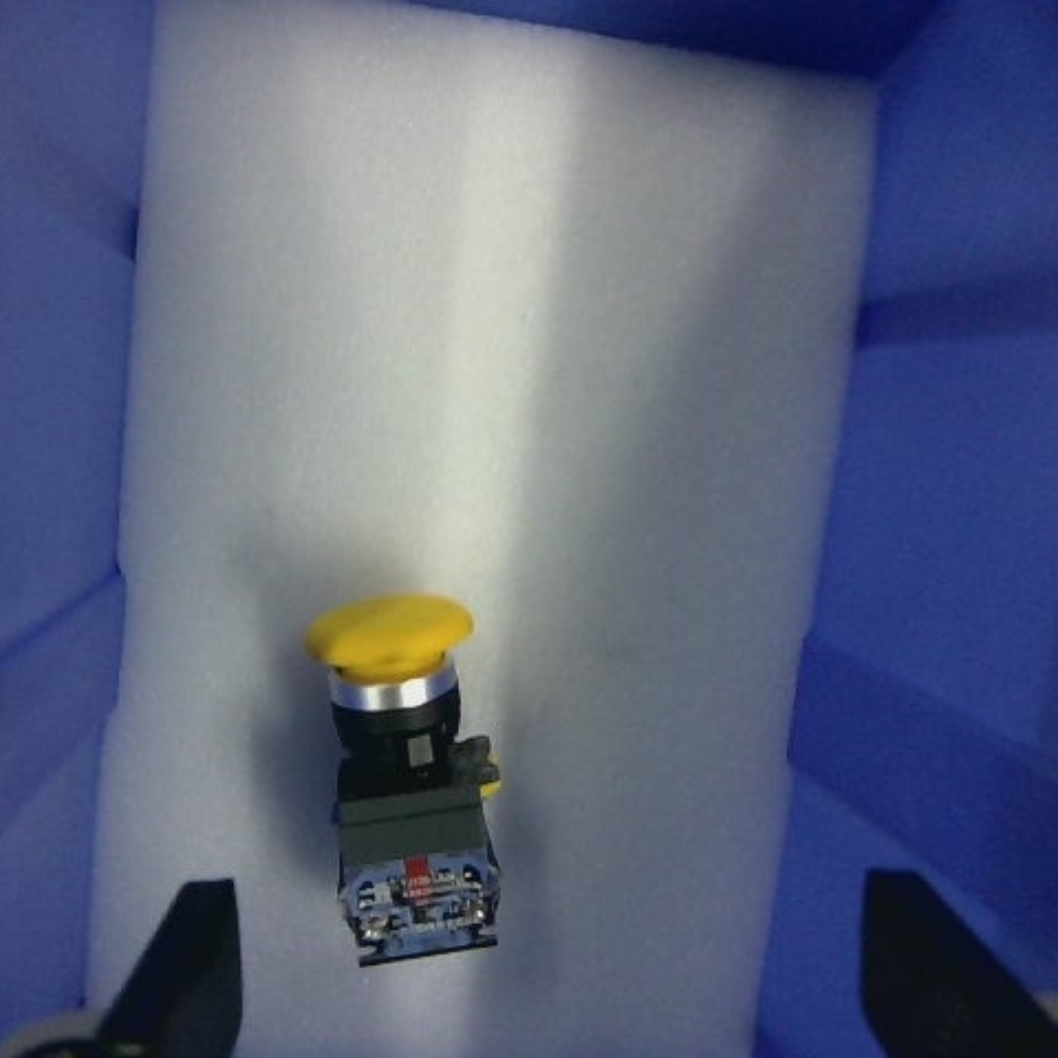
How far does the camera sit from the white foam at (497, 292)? 24.7 centimetres.
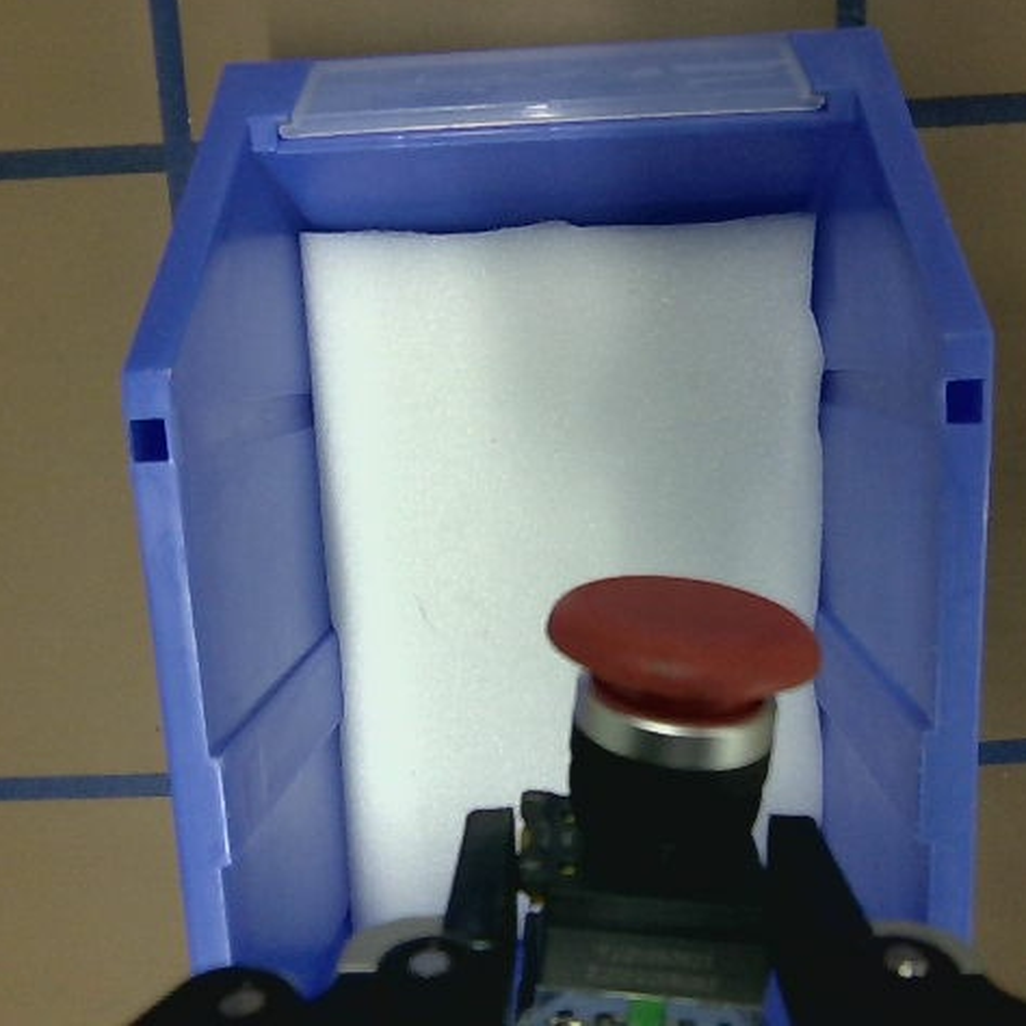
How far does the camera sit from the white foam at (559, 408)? 34.1 centimetres.
